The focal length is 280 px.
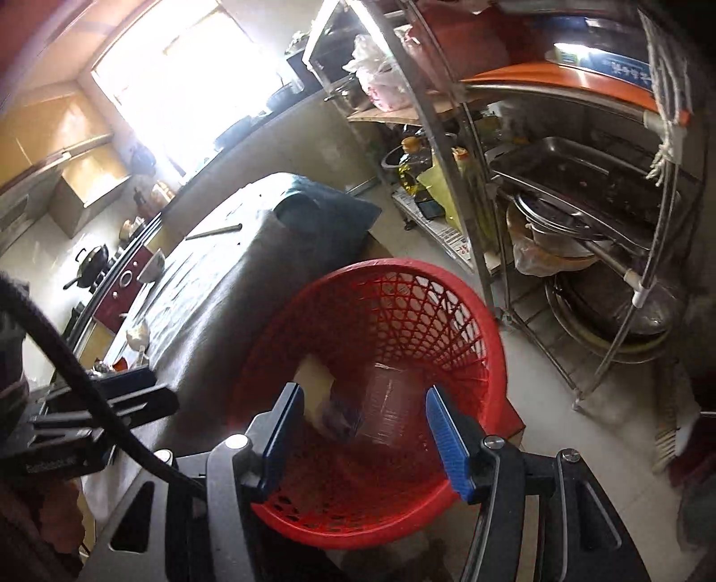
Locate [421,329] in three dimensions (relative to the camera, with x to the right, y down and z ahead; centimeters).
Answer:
(6.0, 1.4, 27.6)

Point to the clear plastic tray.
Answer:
(387, 403)

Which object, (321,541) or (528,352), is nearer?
(321,541)

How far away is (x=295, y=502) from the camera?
0.18 m

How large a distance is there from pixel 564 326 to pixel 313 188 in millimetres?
560

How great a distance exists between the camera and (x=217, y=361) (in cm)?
22.0

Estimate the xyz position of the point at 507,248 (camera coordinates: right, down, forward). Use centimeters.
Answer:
(31.5, -14.6, 52.9)

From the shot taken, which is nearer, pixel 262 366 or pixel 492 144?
pixel 262 366

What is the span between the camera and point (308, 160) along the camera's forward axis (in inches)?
54.86

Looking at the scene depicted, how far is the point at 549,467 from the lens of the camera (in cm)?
6.0

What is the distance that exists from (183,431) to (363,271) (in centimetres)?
22.5

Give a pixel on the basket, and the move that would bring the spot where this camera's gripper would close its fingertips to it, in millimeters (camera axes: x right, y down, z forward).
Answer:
(448,323), offset (73, -30, 103)

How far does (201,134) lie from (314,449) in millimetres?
2365

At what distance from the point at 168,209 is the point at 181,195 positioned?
0.14 metres

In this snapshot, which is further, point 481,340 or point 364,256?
point 364,256

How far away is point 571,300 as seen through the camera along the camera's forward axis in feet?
1.47

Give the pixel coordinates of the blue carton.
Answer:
(336,414)

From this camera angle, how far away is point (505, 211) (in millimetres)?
468

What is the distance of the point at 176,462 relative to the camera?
0.06 metres

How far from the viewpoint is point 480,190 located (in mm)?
429
